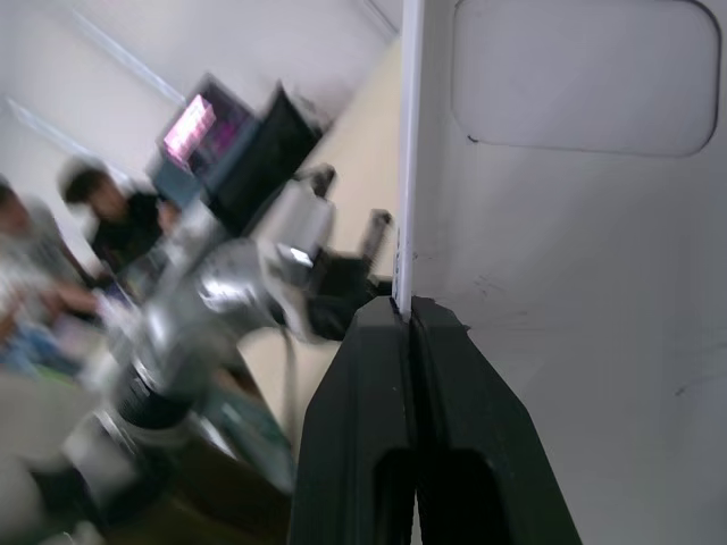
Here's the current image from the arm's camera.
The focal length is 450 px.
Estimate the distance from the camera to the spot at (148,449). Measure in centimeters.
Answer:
31.3 cm
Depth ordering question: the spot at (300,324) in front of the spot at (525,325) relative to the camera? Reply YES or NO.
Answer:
NO
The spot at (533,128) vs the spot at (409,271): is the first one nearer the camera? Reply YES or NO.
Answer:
NO
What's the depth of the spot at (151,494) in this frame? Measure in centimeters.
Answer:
30.7 cm
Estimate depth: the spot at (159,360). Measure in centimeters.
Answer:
30.8 cm
